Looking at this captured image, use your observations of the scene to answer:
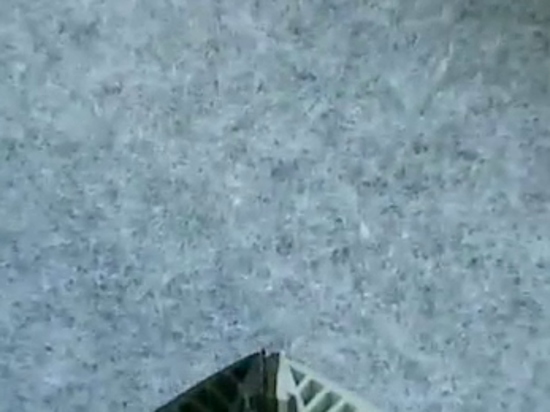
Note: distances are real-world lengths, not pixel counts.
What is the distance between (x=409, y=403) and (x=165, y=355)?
0.148 ft

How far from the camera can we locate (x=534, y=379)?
12.4 centimetres

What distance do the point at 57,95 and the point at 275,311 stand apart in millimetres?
55

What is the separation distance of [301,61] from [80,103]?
41 mm

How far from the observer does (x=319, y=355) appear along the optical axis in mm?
127

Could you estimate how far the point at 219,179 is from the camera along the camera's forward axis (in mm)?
130

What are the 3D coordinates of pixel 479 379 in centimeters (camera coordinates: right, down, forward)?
(3.7, 3.1, 12.4)

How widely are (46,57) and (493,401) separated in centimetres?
10.2

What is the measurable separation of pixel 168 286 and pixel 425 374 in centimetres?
4.9

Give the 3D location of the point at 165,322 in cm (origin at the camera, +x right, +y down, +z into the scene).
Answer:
(-2.0, 2.1, 13.0)

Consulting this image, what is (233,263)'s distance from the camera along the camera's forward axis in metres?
0.129

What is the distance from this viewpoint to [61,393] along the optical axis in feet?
0.429

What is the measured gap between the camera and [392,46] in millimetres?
129

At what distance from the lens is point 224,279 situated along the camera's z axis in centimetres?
12.9

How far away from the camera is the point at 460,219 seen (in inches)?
4.97

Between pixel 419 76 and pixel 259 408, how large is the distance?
6.4cm

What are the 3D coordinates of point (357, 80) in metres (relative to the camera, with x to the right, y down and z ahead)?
(0.015, -0.022, 0.129)

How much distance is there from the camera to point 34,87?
0.134m
